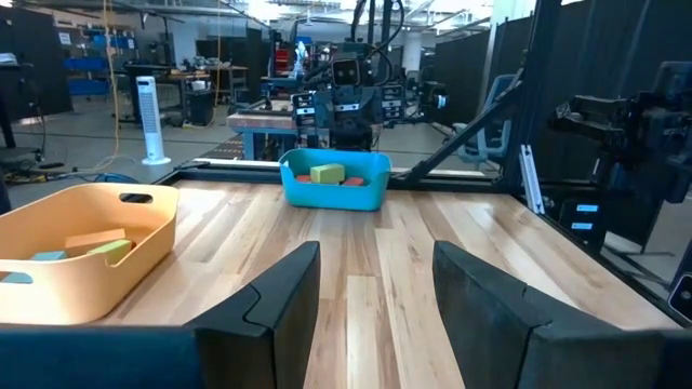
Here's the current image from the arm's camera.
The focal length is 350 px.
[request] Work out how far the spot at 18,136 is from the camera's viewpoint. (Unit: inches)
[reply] 159.5 inches
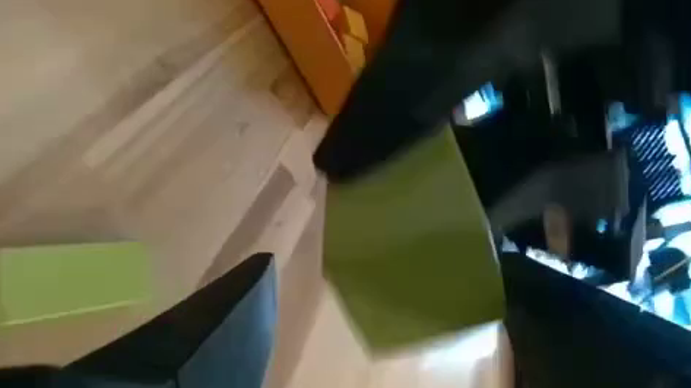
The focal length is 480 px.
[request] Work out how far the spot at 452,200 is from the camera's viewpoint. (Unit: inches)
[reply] 3.8 inches
